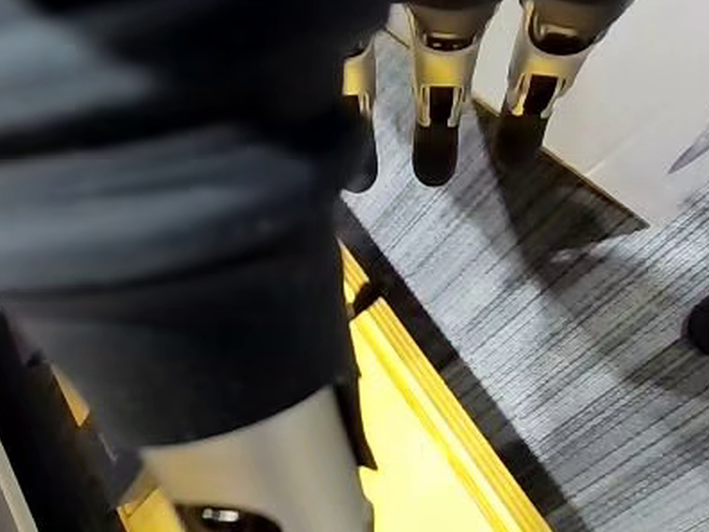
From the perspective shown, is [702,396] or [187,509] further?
[702,396]

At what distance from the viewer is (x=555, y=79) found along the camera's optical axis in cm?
13.3

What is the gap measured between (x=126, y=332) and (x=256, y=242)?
0.02 meters

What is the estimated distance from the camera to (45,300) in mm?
64

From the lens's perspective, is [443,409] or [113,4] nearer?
[113,4]

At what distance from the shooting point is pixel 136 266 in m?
0.06

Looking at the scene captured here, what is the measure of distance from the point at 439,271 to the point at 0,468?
82.2 cm

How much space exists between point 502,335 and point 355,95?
519mm

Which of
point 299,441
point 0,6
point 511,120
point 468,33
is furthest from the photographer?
point 511,120

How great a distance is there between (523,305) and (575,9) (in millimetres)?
530

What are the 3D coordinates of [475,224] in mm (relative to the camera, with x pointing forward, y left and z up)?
(627, -144, 49)

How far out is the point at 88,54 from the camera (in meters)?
0.05

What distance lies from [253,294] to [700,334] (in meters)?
0.54

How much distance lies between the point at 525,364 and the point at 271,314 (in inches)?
22.51

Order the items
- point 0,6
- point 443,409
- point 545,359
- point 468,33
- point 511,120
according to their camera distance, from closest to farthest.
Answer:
point 0,6
point 468,33
point 511,120
point 443,409
point 545,359

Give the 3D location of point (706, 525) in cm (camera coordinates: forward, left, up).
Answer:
(49.0, -34.2, -25.3)

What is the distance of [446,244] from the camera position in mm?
651

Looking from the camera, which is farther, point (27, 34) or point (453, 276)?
point (453, 276)

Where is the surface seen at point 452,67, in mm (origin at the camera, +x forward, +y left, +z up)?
(133, -25, 50)

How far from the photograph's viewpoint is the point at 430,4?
3.55 inches

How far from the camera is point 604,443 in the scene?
1.783ft

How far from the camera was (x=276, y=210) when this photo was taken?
6.2cm

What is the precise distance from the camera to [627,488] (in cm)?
53.1
